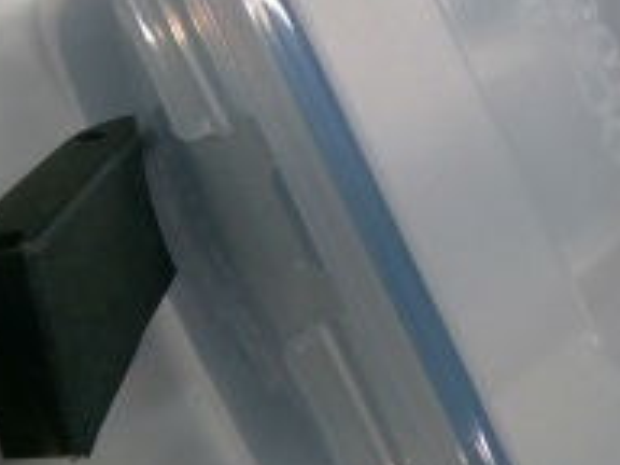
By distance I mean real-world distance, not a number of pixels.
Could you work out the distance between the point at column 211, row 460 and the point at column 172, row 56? 8 cm.
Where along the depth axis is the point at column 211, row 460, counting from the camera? 13 cm.
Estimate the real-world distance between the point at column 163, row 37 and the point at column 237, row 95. 1 cm.
